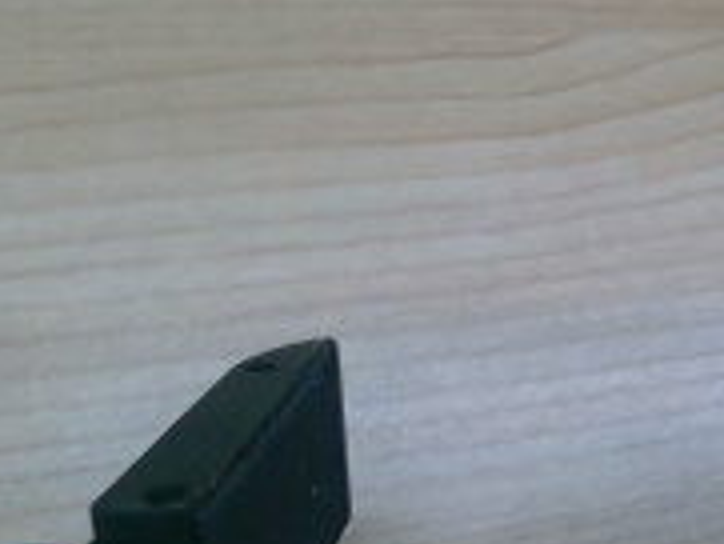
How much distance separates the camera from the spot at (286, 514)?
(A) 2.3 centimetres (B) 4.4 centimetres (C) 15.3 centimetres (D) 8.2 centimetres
D
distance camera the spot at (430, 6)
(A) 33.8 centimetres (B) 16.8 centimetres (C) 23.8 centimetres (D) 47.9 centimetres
B
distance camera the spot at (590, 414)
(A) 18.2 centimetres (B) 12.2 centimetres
B
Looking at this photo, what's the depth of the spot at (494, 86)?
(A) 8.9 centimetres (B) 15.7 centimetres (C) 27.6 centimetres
B
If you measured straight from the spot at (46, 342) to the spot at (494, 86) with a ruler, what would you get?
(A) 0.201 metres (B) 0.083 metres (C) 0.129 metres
B
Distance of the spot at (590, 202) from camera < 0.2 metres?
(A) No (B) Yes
B
